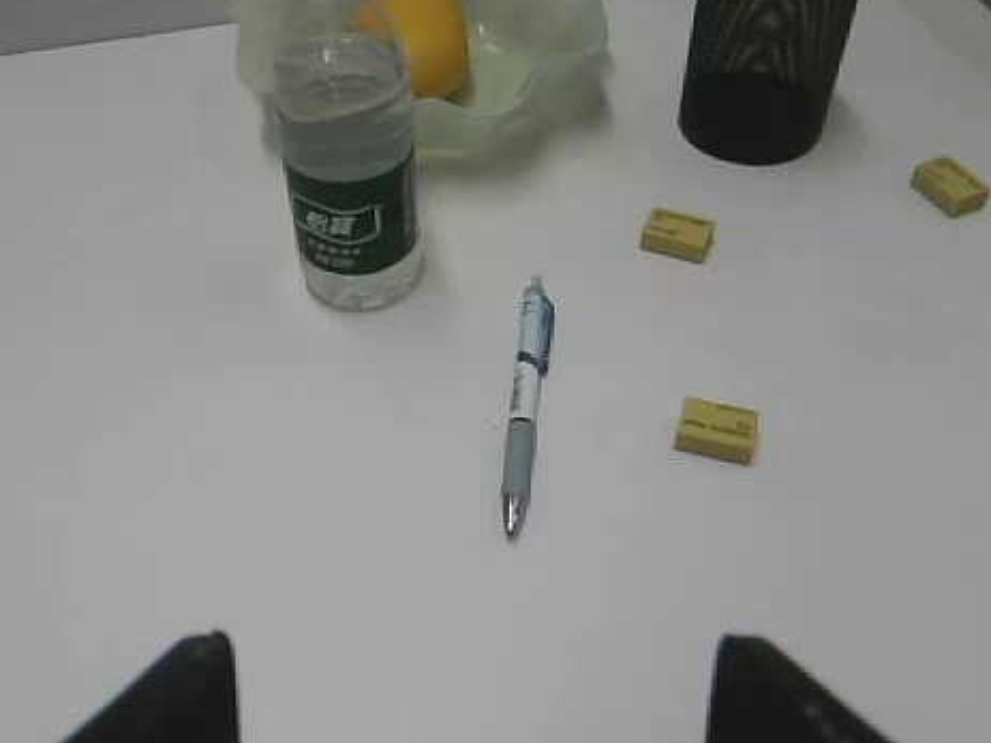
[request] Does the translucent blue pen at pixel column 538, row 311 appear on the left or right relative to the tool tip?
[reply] right
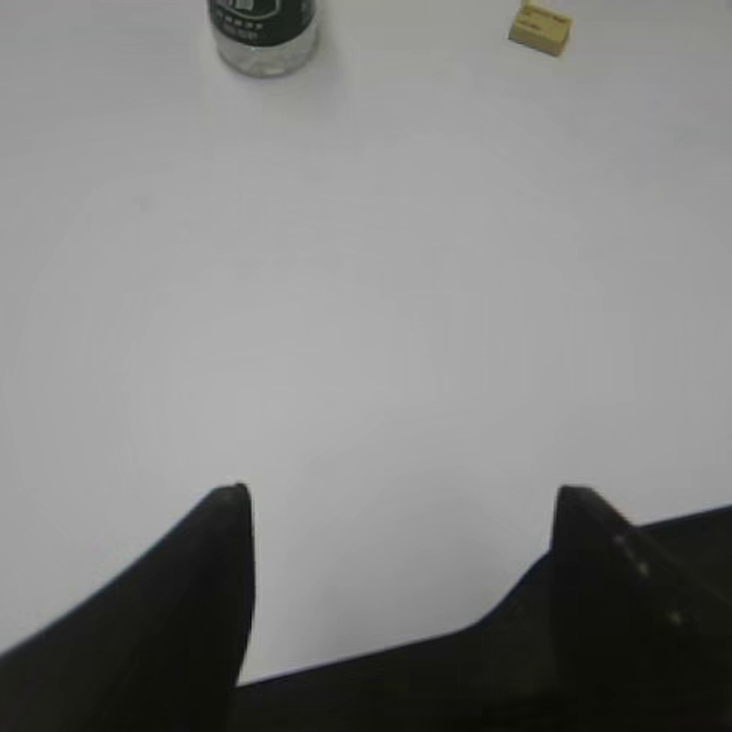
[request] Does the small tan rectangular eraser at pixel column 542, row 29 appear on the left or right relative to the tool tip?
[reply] right
